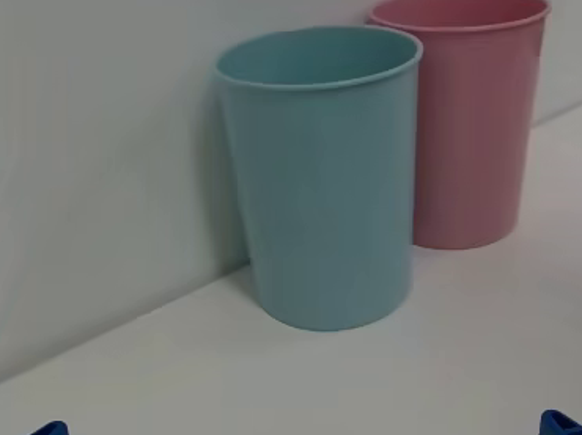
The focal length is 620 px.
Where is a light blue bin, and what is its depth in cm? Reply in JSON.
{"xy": [323, 179], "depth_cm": 46.0}
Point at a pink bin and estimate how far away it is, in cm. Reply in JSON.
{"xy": [466, 121], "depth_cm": 55.0}
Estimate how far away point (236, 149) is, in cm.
47.9
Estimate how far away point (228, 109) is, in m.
0.459
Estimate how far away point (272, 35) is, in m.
0.534
